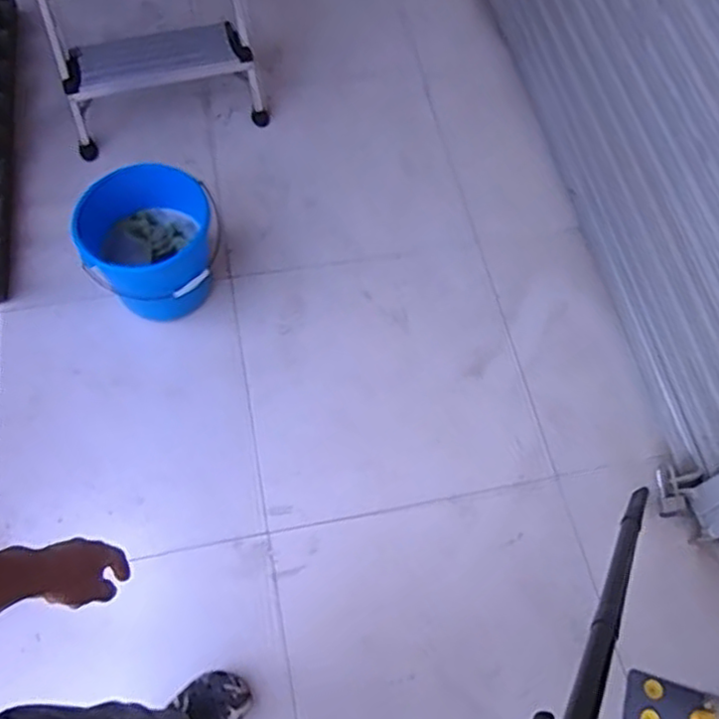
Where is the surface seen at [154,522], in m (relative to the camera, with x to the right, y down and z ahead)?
(-0.408, 0.325, 1.358)

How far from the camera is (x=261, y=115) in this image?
5.879 feet

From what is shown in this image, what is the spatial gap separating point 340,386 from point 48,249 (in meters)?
0.773

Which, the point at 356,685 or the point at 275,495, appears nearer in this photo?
the point at 356,685

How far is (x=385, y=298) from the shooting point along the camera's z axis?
1.582 m

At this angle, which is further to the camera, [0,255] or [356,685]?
[0,255]

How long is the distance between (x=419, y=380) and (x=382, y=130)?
0.683m

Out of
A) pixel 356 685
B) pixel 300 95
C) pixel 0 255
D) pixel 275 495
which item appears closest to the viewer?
pixel 356 685

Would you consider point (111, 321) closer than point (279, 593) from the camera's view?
No

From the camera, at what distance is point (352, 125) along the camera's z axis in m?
1.754

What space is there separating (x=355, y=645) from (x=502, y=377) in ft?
2.135

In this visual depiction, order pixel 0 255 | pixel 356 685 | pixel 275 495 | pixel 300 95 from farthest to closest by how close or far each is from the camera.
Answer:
pixel 300 95
pixel 0 255
pixel 275 495
pixel 356 685

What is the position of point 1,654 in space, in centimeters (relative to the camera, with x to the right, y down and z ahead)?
(-63.6, 52.5, 121.4)

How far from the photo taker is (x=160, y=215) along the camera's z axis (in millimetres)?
1489

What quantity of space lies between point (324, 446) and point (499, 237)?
0.707m

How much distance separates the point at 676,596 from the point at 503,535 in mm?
349

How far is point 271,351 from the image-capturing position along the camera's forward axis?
151.9 centimetres

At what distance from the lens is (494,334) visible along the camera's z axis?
1.590 metres

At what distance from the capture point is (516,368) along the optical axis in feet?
5.115

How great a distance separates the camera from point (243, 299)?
1.581 metres

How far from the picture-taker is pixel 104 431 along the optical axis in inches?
56.93

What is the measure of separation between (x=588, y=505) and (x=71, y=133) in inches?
60.92

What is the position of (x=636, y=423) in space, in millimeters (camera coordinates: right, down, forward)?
(608, 141, 1503)
